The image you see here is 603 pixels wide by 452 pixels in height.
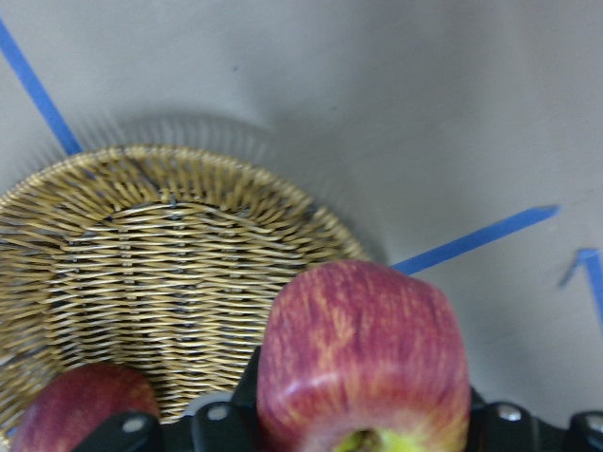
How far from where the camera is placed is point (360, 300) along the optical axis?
0.117 metres

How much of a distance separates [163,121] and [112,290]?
0.358 feet

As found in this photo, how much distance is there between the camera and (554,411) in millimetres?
306

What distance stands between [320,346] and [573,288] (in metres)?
0.232

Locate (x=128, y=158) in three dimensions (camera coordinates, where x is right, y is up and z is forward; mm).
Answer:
(-89, 35, 229)

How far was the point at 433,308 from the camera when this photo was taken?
0.119 m

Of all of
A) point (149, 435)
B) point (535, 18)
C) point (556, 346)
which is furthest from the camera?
point (556, 346)

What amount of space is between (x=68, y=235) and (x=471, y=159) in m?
0.238

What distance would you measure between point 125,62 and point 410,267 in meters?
0.204

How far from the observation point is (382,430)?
11.0 cm

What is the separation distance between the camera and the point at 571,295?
0.274m

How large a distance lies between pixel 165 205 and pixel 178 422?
166mm

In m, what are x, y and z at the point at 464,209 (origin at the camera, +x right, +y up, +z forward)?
(0.097, 0.010, 0.261)

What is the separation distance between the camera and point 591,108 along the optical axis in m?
0.236

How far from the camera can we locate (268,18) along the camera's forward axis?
9.10 inches

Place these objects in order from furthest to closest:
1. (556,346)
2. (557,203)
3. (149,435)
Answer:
1. (556,346)
2. (557,203)
3. (149,435)

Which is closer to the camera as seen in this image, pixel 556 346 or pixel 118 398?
pixel 118 398

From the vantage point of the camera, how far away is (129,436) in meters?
0.101

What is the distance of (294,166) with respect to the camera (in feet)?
0.848

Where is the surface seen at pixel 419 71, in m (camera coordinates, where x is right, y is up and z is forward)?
(0.063, 0.082, 0.235)

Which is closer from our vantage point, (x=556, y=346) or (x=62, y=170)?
(x=62, y=170)

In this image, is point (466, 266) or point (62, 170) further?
point (466, 266)

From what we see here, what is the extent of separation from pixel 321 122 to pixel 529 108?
0.371 feet
